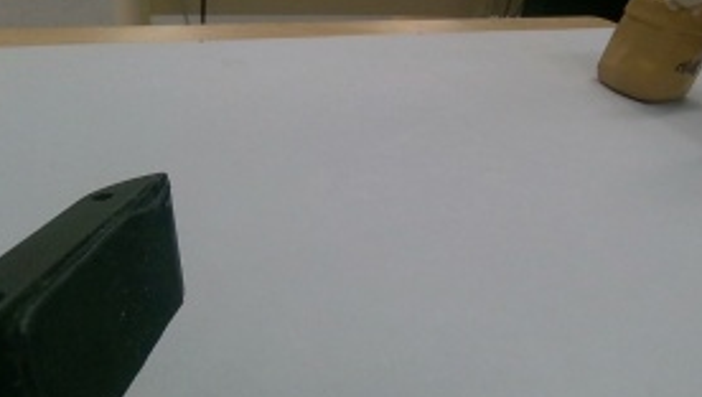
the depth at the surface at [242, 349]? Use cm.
approximately 18.6 cm
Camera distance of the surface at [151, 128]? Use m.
approximately 0.298 m
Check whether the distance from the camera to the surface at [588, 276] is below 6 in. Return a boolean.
false
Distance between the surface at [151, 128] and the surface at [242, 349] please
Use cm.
approximately 15.8 cm
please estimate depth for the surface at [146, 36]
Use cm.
approximately 45.8 cm
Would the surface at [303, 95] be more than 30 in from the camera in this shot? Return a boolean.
false
